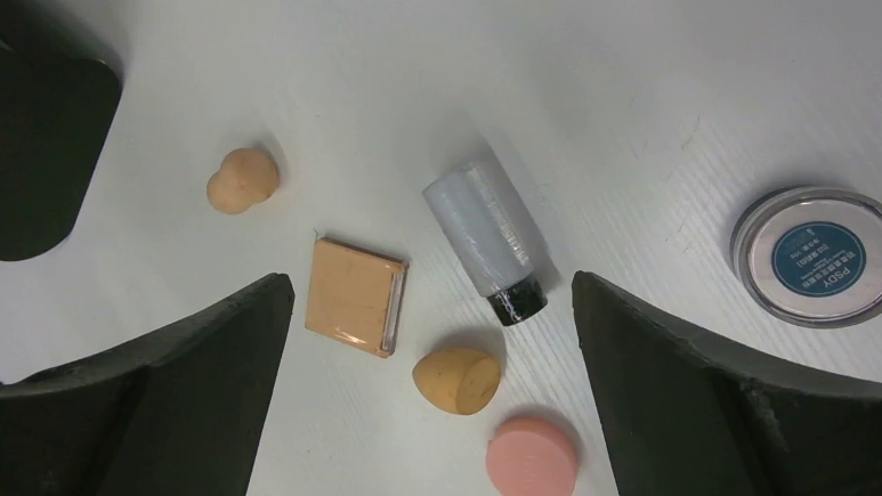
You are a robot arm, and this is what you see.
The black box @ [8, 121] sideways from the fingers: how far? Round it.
left: 29 centimetres

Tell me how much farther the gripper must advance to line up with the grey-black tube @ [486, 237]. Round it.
about 8 centimetres

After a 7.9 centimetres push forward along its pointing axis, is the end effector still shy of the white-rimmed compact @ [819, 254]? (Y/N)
N

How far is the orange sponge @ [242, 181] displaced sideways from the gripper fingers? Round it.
left: 12 centimetres

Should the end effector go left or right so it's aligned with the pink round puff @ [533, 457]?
right

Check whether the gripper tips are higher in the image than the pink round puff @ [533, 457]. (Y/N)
Y

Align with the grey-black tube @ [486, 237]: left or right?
right

